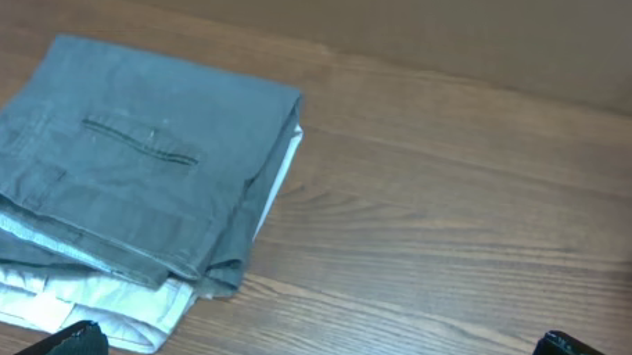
Estimate the camera's range to the spot at column 207, row 167. The camera sees the spot at column 207, row 167 at a depth of 17.3 in.
the depth at the spot at column 164, row 29? In camera coordinates, the spot at column 164, row 29 has a depth of 25.6 in.
Looking at this photo, is the spot at column 14, row 88 farther from the camera than the spot at column 133, row 71? True or false? True.
What's the distance to the spot at column 577, row 348 from the camera position? The camera is separated from the spot at column 577, row 348 by 3.2 in.
Of the spot at column 347, row 266 and the spot at column 503, row 63, which one is farther from the camera? Checking the spot at column 503, row 63 against the spot at column 347, row 266, the farther from the camera turns out to be the spot at column 503, row 63.
I want to know how far the spot at column 207, row 167 is from the spot at column 14, row 88. The estimated distance from the spot at column 14, row 88 to the spot at column 207, row 167 is 12.3 in.
